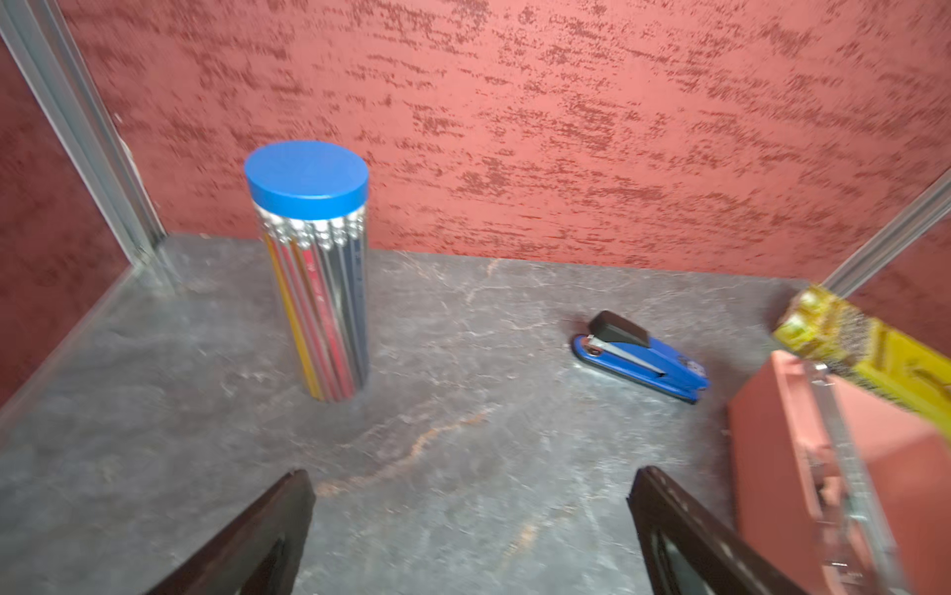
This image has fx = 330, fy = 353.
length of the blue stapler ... 14 cm
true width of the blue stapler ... 6 cm
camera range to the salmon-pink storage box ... 31 cm
